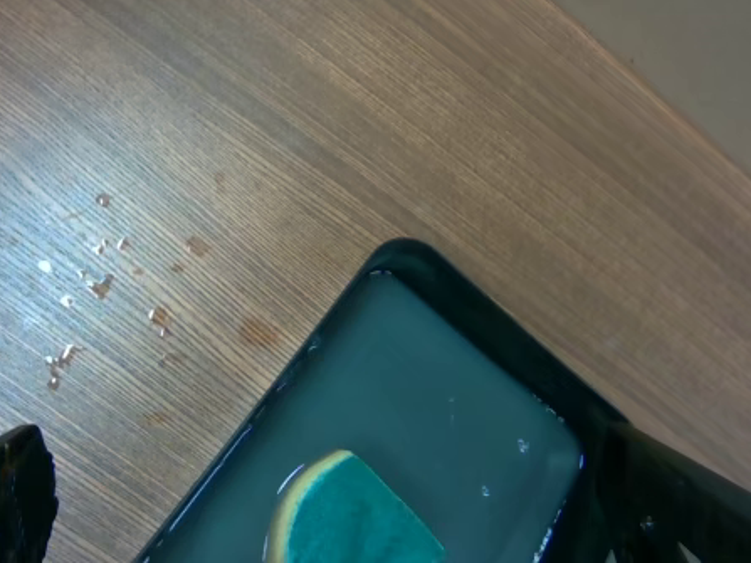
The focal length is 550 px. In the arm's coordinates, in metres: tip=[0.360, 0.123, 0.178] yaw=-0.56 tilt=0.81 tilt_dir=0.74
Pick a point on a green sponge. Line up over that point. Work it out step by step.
Green sponge: at (345, 521)
Spot straight below the gripper: (218, 442)
Error right in the picture ≈ 0.056 m
Error up in the picture ≈ -0.032 m
Picture right, in the arm's axes = (cos(yaw), sin(yaw)) = (cos(-0.56), sin(-0.56)) = (0.847, -0.531)
Picture up, in the arm's axes = (-sin(yaw), cos(yaw)) = (0.531, 0.847)
Move = error right × picture right + error up × picture up = 0.056 × (0.847, -0.531) + (-0.032) × (0.531, 0.847) = (0.030, -0.057) m
Goal = tip + move = (0.360, 0.123) + (0.030, -0.057) = (0.390, 0.066) m
Distance to move = √(0.030² + (-0.057)²) = 0.064 m
Lined up before the move (within 0.02 m)? 0.064 ≥ 0.02, so no
